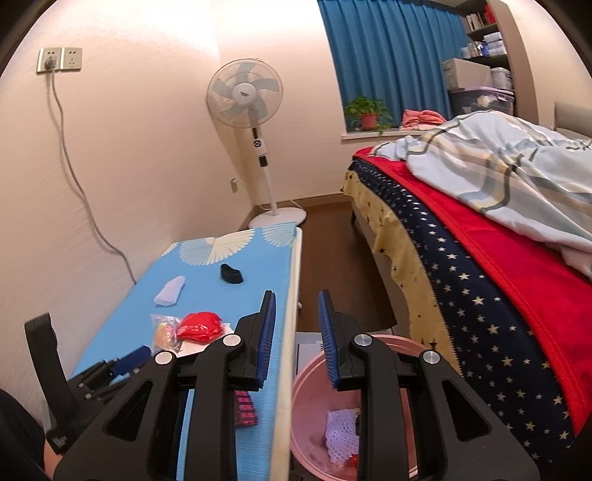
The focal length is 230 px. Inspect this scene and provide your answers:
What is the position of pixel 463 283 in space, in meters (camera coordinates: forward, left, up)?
(0.215, -0.199, -0.048)

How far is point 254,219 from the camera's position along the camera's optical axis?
157.2 cm

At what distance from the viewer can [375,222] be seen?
2.270ft

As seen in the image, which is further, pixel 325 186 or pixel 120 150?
pixel 325 186

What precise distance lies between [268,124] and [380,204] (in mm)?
1163

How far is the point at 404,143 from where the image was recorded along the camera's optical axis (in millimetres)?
705

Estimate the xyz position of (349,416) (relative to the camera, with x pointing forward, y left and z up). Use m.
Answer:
(0.373, -0.114, -0.370)

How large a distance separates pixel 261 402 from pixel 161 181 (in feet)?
2.511

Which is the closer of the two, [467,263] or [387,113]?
[467,263]

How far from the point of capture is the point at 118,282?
1.535 ft

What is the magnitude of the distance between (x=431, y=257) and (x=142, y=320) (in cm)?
57.1

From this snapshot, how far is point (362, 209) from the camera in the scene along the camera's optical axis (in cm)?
86.2

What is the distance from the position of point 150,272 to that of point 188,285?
188 mm

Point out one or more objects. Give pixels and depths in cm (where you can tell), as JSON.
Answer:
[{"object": "pink bin", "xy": [315, 426], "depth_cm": 34.5}, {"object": "bed", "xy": [500, 296]}]

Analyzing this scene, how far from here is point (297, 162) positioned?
154.6cm

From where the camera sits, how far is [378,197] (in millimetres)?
617

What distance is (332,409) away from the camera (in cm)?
38.1

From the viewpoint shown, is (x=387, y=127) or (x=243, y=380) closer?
(x=243, y=380)
